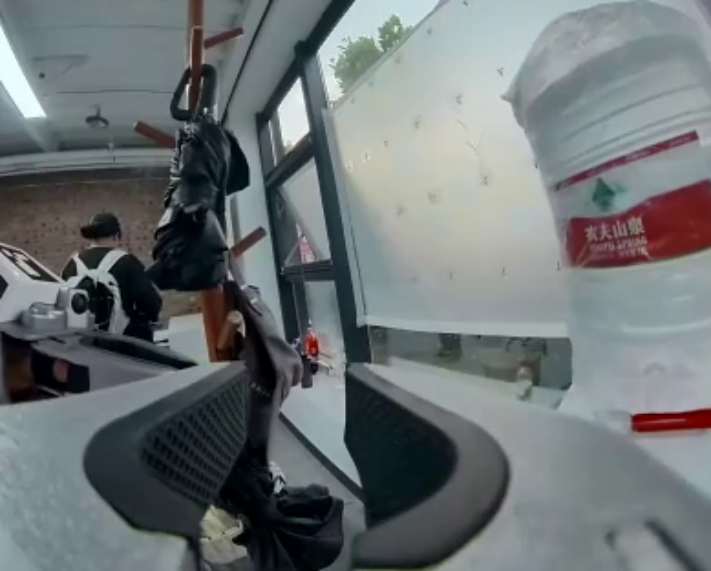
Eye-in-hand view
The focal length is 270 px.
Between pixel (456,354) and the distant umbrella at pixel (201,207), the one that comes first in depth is the distant umbrella at pixel (201,207).
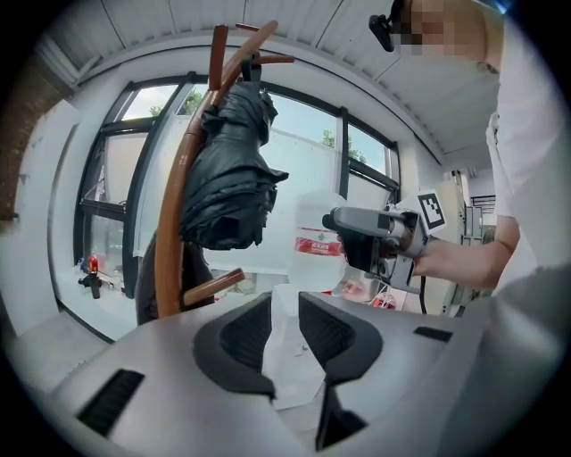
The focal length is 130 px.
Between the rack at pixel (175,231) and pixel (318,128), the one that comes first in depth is the rack at pixel (175,231).
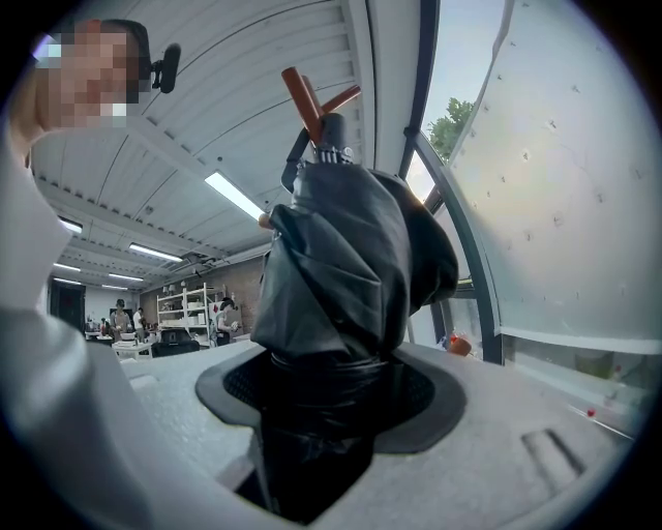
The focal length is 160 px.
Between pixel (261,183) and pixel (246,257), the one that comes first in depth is pixel (261,183).
